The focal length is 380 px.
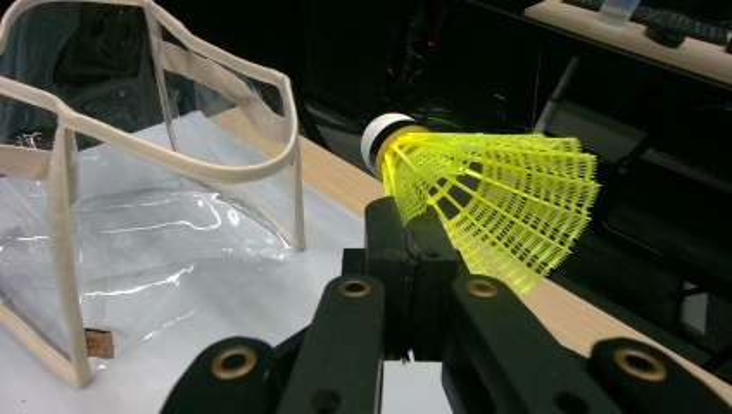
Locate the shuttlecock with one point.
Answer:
(484, 202)

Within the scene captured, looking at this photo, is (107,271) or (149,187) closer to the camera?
(107,271)

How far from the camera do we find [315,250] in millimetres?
419

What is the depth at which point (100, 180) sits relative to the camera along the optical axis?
0.450 meters

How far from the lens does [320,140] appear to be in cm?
162.6

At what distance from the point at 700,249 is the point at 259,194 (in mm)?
951

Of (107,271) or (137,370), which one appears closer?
(137,370)

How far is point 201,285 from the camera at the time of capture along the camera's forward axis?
0.368 metres

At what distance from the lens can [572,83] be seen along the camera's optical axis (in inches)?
54.90

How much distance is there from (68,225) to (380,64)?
4.977 feet

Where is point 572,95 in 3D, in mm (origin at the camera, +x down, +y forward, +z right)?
(-422, 1420, 787)

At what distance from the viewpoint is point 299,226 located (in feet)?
1.267

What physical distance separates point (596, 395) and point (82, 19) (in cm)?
44.9

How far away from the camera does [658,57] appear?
80.2 cm

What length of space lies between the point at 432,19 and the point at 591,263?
1.269 m

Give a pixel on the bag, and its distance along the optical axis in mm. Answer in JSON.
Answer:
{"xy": [163, 199], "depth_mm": 442}

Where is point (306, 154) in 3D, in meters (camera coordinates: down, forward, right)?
(-0.080, 0.574, -0.090)

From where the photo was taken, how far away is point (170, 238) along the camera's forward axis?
403mm

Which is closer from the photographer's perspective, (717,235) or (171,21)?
(171,21)
